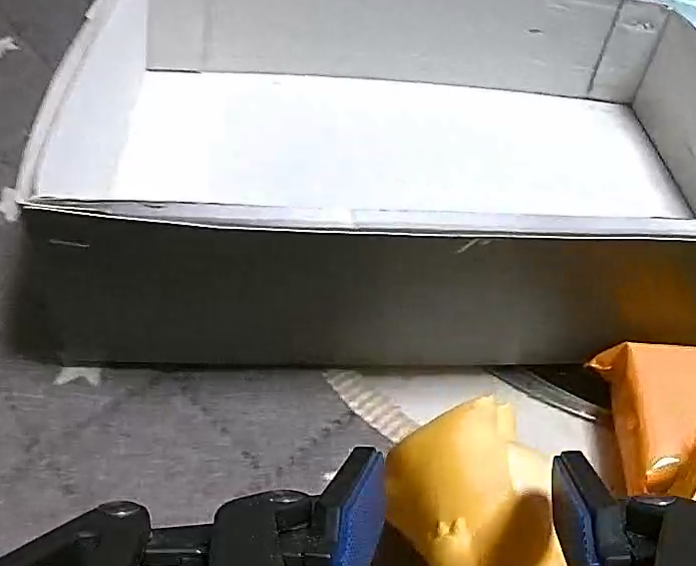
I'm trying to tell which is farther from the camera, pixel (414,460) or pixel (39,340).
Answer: Pixel (39,340), it's more distant.
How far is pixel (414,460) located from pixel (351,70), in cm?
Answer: About 24.2 cm, straight-line.
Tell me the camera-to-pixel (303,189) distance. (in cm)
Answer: That's 30.6 cm.
